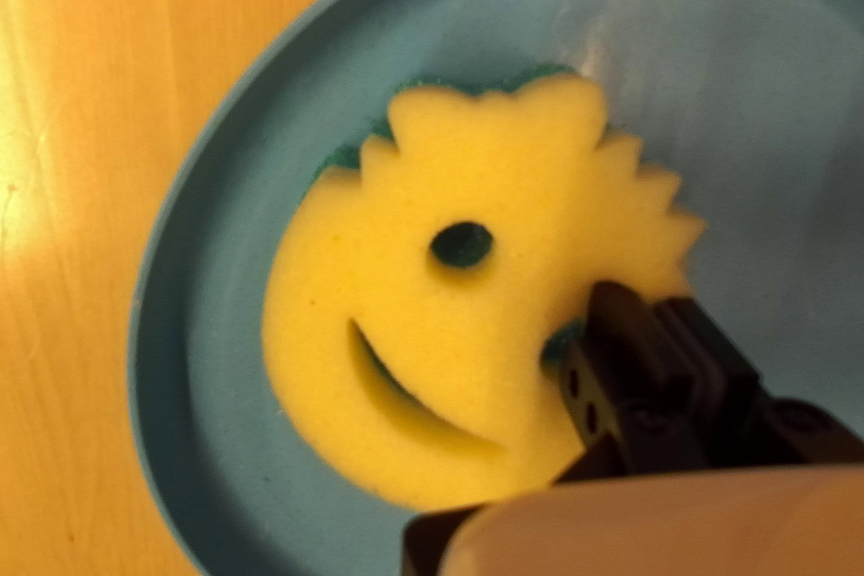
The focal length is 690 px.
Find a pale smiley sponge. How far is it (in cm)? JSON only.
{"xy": [469, 287], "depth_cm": 15.2}
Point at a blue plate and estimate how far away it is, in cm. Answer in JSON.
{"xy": [801, 100], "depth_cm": 17.5}
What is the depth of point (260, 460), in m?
0.216
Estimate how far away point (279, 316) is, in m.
0.157
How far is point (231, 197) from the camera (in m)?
0.173
